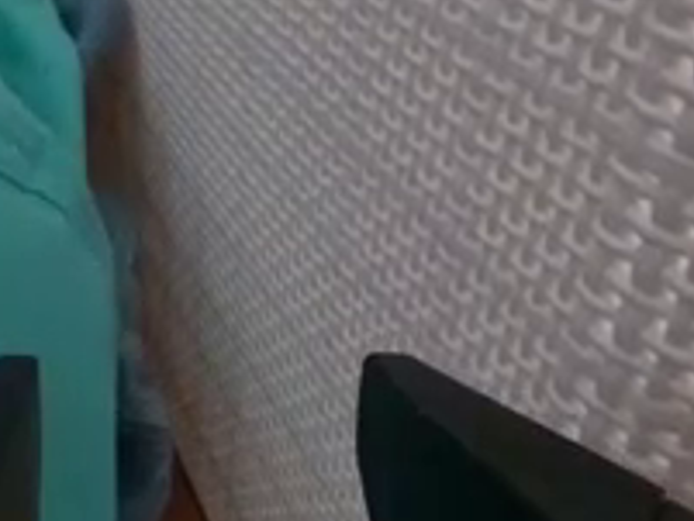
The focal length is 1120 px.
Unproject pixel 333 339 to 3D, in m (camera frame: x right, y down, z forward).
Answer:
(-0.003, 0.013, 0.197)

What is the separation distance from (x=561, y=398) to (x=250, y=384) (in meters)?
0.113

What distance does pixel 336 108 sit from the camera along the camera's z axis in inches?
7.14

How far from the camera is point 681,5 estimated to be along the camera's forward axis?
0.366 feet

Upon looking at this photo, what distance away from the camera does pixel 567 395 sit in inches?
5.41

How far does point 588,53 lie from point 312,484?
11.9 cm

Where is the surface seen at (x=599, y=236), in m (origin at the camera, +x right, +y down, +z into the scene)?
(0.026, -0.003, 0.127)

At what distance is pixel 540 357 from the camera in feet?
0.463

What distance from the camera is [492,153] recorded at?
14.3cm

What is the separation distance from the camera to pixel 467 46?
0.474 ft

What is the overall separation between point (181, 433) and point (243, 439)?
5.2 cm

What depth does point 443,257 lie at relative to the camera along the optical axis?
159 mm

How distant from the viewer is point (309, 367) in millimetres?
209

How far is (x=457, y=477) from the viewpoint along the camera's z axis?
0.288 ft

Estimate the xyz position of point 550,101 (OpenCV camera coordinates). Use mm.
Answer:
(21, -18, 131)

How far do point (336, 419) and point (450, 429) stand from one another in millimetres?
113

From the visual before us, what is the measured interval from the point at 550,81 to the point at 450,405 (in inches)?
1.90
